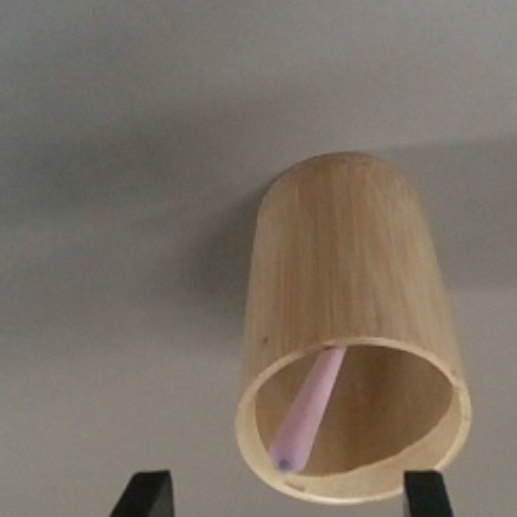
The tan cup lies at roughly 29.6cm from the camera.
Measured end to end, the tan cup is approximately 14.4cm.
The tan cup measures 7.6cm across.
